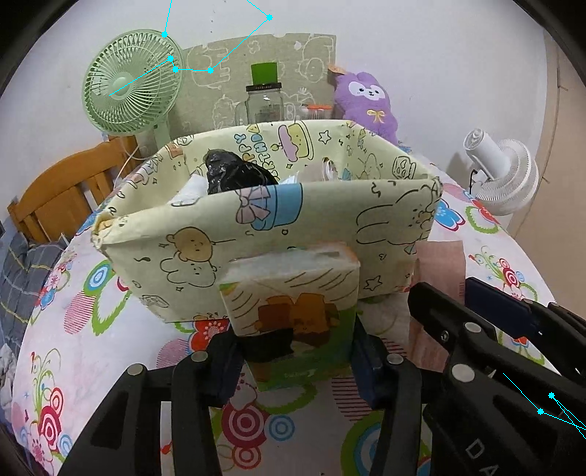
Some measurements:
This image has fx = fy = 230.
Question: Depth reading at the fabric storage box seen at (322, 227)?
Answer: 10.3 centimeters

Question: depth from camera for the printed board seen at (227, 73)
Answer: 40.2 centimeters

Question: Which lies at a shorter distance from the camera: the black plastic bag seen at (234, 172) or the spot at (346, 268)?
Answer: the spot at (346, 268)

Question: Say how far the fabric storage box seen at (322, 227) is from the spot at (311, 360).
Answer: 6.2 centimeters

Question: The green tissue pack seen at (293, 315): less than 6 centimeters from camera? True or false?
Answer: false

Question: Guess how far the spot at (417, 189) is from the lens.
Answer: 9.5 centimeters

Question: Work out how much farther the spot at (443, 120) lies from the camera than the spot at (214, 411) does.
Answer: 40.5 centimeters

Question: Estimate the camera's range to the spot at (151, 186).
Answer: 14.6 centimeters

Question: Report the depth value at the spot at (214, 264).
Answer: 10.9 centimeters

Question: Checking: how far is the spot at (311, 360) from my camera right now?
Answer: 9.7 centimeters

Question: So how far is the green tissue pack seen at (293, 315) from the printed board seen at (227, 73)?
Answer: 59.3 centimeters

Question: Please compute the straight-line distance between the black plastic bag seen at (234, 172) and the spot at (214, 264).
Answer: 6.2 centimeters

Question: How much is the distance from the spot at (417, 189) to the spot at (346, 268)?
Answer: 5.8 centimeters

